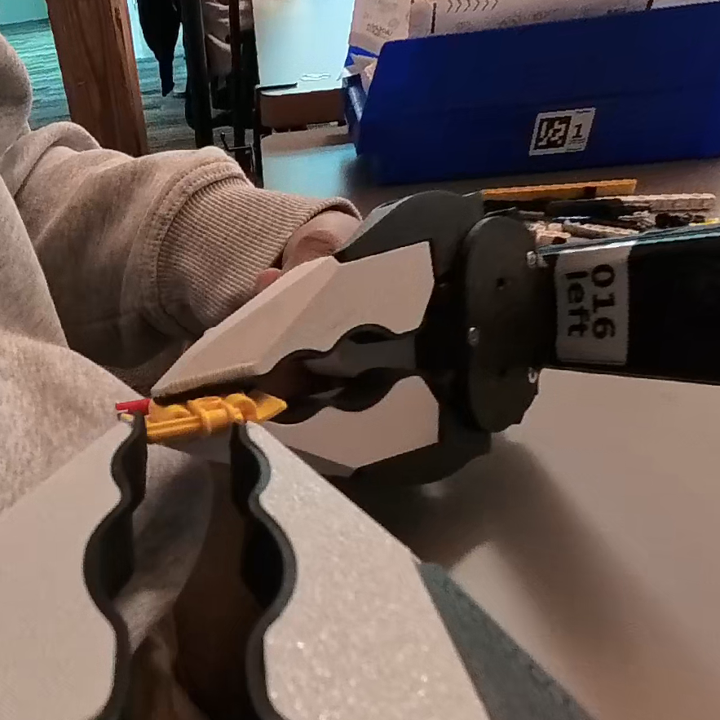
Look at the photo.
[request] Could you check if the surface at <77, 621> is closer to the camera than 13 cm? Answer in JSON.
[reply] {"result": true}
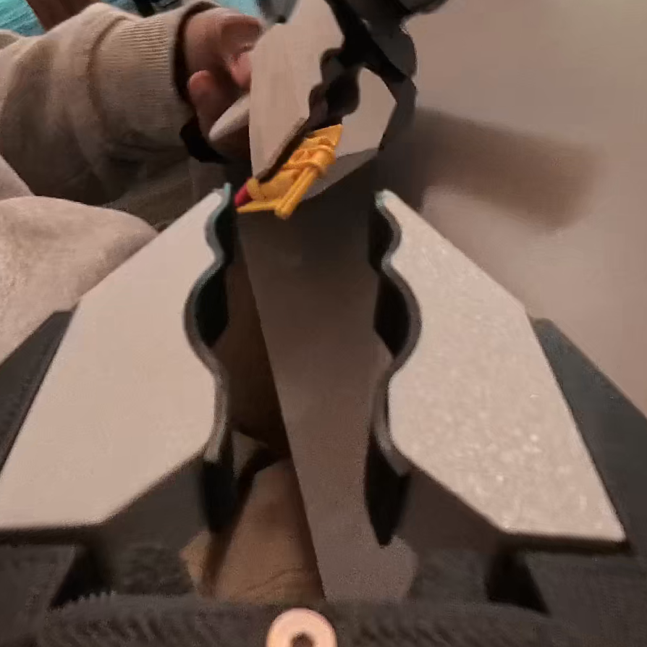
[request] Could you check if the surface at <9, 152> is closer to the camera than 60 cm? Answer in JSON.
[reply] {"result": true}
